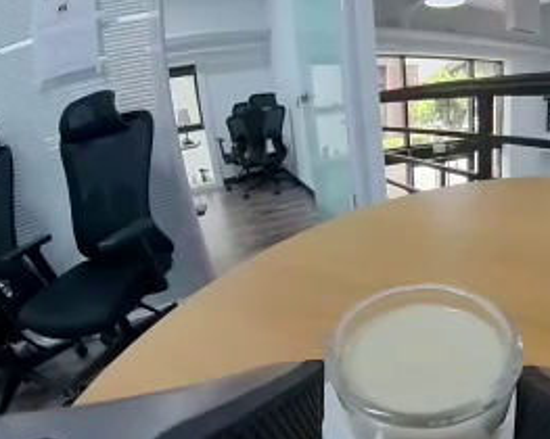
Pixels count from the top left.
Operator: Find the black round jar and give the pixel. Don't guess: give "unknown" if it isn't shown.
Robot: unknown
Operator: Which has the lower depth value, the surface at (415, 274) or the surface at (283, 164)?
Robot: The surface at (415, 274)
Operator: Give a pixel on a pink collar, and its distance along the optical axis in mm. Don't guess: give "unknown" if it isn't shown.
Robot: unknown
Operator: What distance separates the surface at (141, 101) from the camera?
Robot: Approximately 1528 mm
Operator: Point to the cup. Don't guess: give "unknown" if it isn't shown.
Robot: (425, 402)
